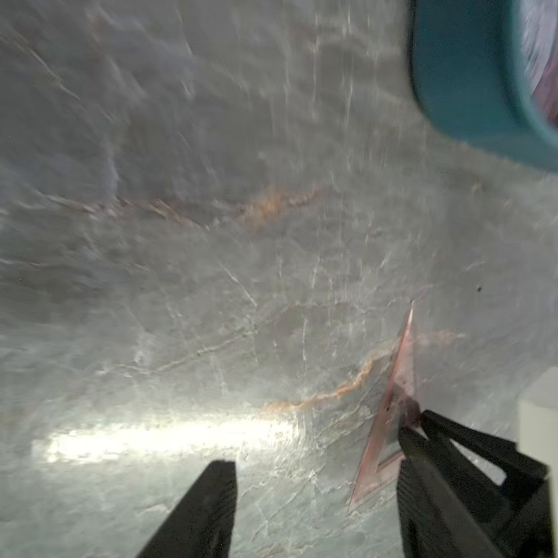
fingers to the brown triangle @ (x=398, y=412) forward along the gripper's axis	11.0 cm
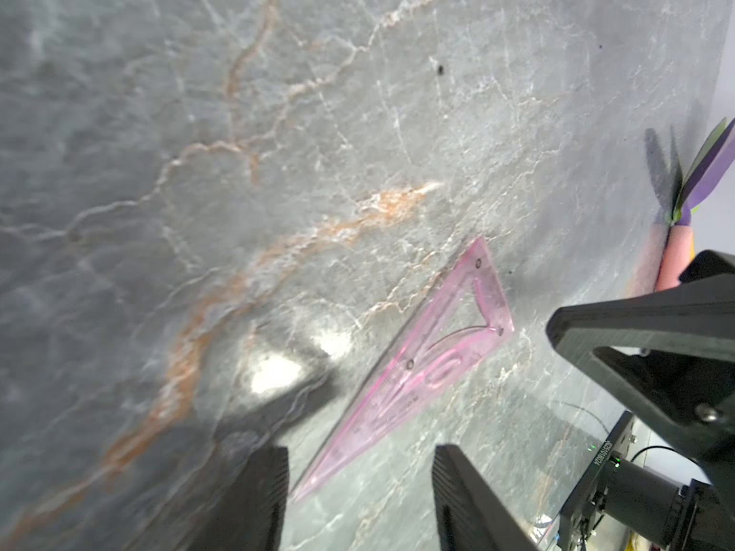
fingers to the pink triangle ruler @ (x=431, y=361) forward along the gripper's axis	4.5 cm
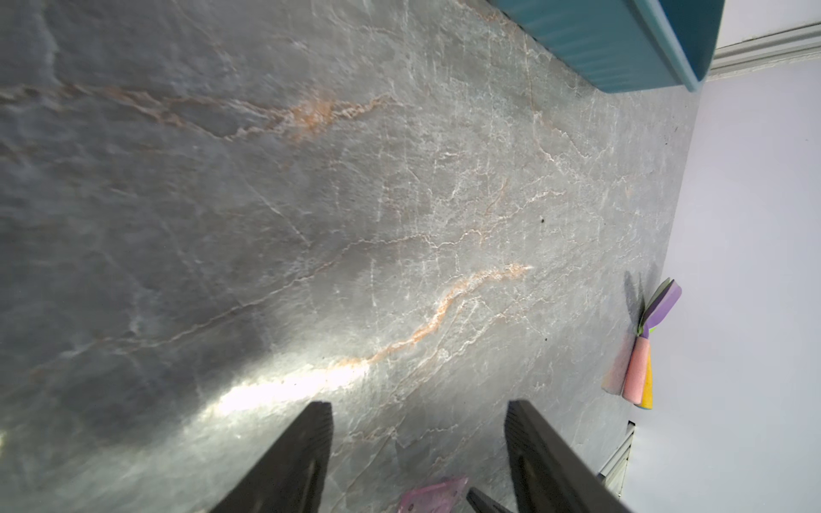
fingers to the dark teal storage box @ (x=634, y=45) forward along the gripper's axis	13.3 cm
